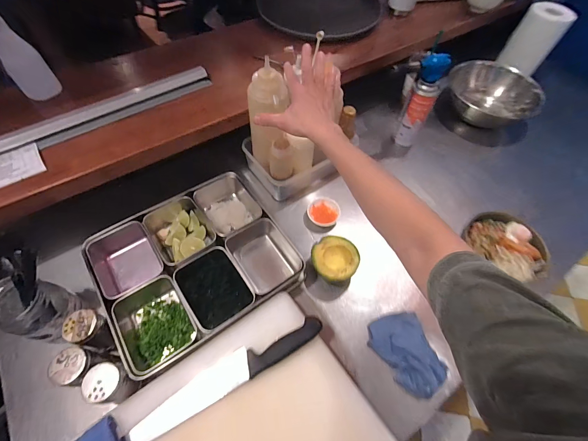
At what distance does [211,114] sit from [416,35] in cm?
62.6

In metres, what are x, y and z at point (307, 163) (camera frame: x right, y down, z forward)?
(0.031, -0.129, 0.656)

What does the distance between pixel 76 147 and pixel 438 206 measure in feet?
2.507

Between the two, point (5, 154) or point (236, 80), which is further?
point (236, 80)

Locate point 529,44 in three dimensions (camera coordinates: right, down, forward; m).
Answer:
(0.687, -0.512, 0.840)

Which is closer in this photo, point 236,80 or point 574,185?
point 236,80

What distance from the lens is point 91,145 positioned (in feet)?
1.757

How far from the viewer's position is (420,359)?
1.596 ft

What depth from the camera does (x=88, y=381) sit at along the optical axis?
40.0 centimetres

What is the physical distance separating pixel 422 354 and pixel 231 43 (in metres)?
0.773

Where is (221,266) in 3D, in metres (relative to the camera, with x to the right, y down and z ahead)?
(-0.136, 0.086, 0.541)

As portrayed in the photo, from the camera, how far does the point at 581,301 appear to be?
4.773 feet

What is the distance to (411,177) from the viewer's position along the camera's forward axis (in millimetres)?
757

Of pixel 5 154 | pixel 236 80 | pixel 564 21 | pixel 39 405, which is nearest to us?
pixel 39 405

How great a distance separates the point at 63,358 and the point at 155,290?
0.169 m

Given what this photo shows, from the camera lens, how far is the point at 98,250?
569 mm

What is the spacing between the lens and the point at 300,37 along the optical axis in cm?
74.7

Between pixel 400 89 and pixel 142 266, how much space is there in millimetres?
836

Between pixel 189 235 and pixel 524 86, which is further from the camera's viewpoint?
pixel 524 86

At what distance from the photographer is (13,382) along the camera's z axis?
0.464 meters

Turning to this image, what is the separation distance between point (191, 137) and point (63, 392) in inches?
18.92

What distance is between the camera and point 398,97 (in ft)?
2.802

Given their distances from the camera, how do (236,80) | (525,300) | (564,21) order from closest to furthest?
1. (525,300)
2. (236,80)
3. (564,21)
